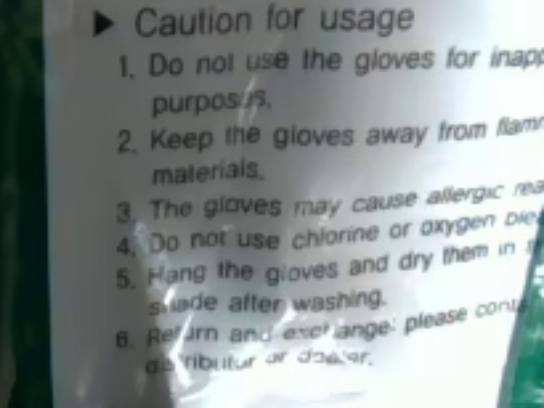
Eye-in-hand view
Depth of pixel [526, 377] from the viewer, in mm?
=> 106 mm
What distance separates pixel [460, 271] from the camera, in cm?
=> 9.7 cm
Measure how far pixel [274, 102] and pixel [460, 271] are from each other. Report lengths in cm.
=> 3.0 cm
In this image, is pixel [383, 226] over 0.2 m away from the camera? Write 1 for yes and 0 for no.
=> 0
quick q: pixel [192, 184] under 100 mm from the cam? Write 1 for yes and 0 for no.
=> 1
